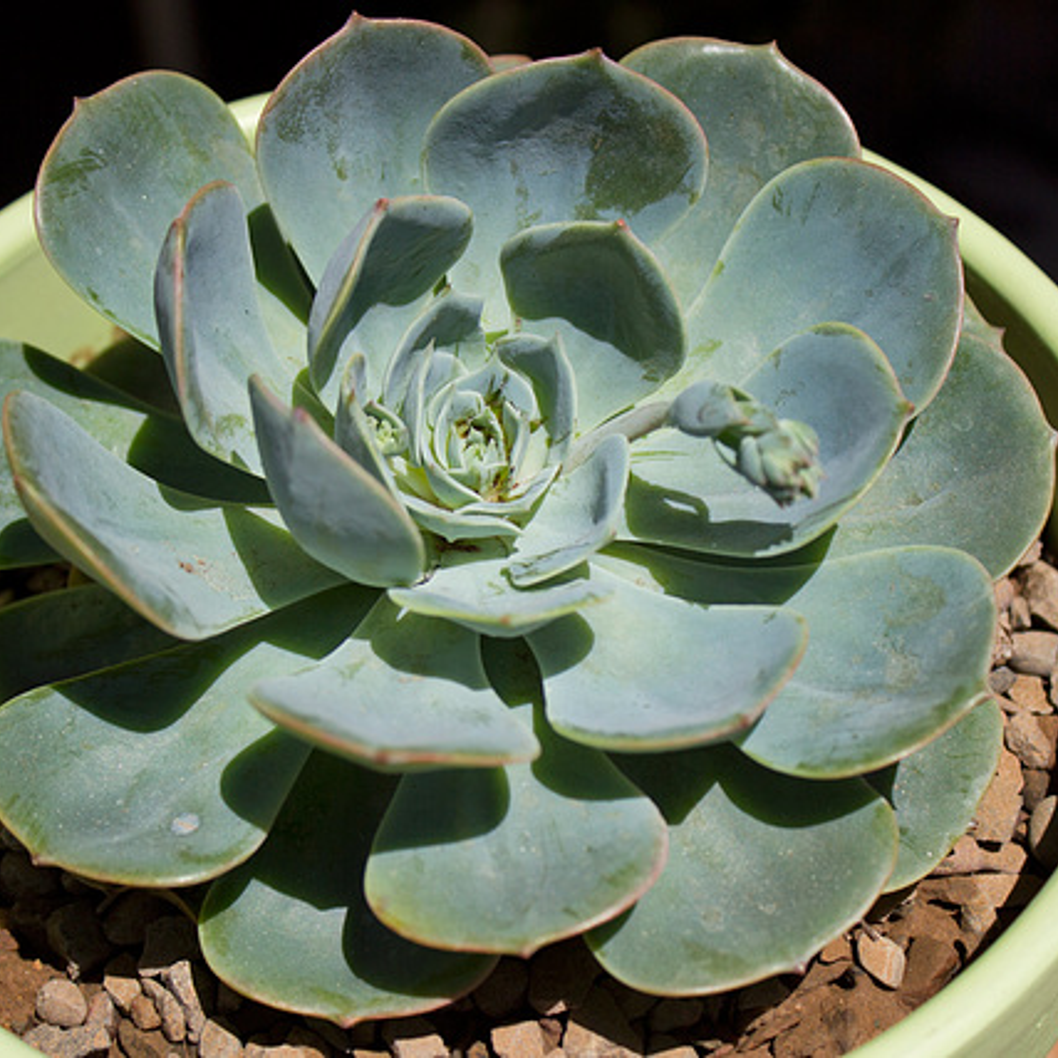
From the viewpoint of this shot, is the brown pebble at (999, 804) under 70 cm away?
Yes

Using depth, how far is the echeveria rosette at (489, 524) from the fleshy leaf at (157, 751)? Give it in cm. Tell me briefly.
Around 5.3 cm, point to point.

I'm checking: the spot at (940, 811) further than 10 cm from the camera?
Yes

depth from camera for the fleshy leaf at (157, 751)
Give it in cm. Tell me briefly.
Its depth is about 31.2 cm.

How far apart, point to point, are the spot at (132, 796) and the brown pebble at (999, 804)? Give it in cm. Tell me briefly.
Roughly 11.8 cm in a straight line.

